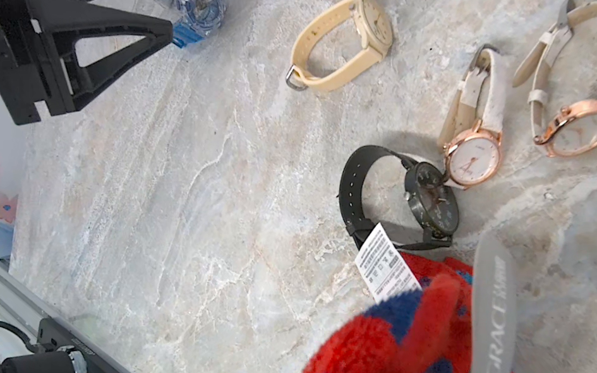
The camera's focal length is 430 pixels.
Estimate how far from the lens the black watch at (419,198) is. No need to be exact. 0.22 metres
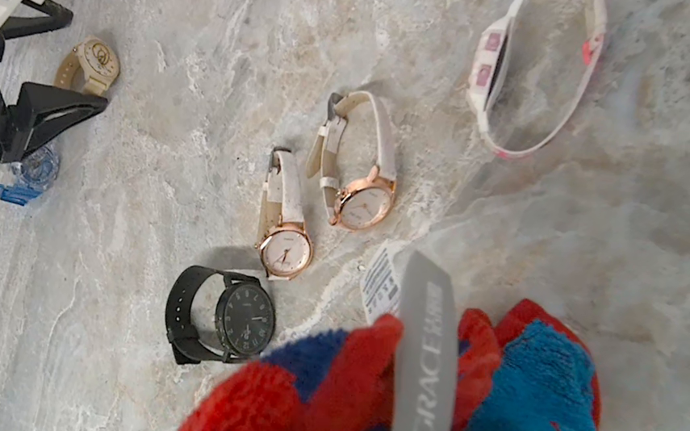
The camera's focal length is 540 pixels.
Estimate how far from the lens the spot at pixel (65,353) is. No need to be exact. 0.41 metres
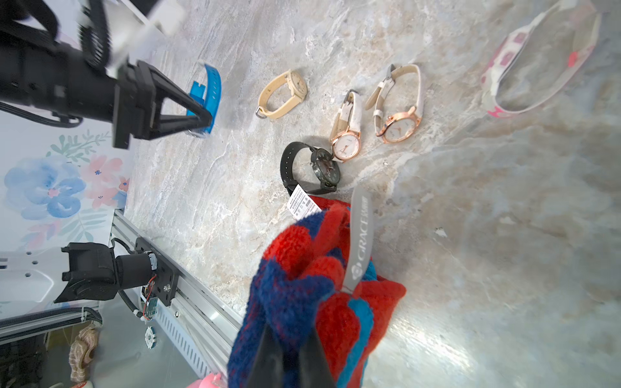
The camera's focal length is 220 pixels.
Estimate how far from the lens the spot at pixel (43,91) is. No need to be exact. 0.18 metres
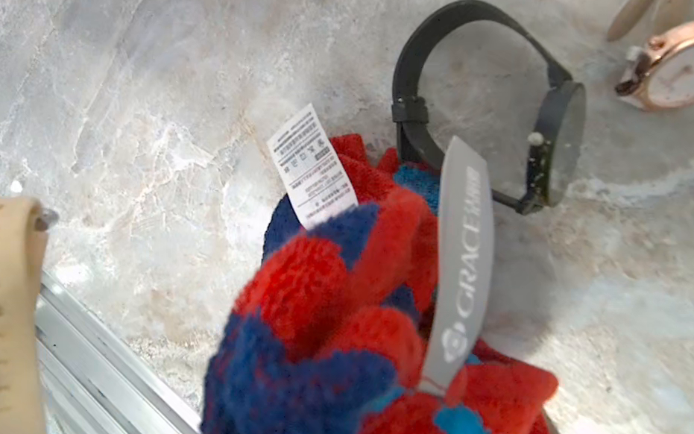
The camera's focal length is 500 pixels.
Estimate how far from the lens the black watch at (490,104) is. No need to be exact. 0.20 metres
